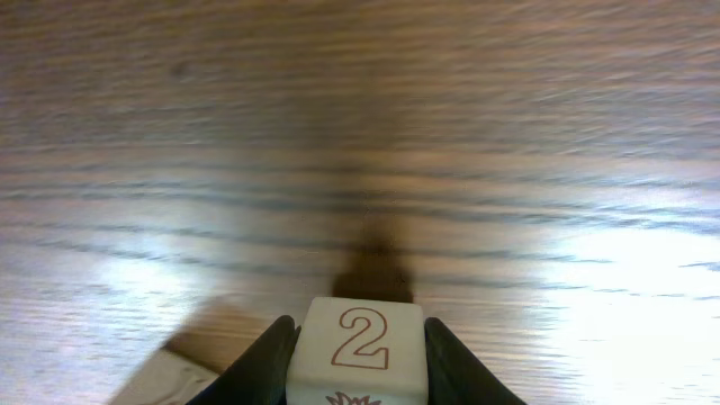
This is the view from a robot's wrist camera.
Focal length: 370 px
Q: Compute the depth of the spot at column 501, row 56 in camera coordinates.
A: 7.9 centimeters.
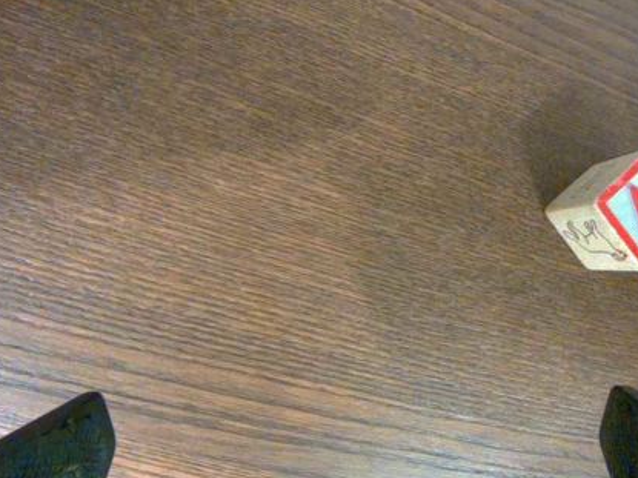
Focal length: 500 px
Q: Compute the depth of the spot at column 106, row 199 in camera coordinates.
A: 16.9 centimeters.
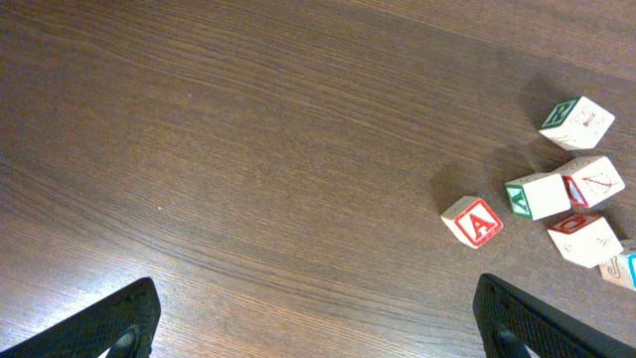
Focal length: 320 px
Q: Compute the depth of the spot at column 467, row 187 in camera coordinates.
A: 28.4 centimeters.
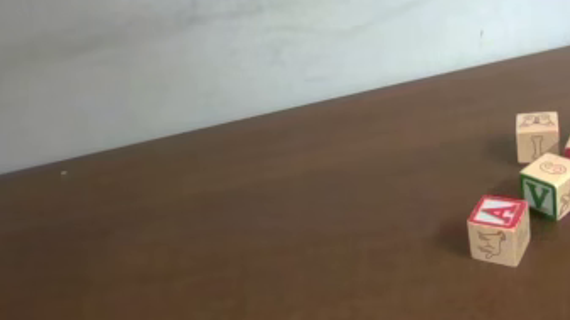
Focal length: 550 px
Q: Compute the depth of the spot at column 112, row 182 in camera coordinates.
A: 59.7 centimeters.
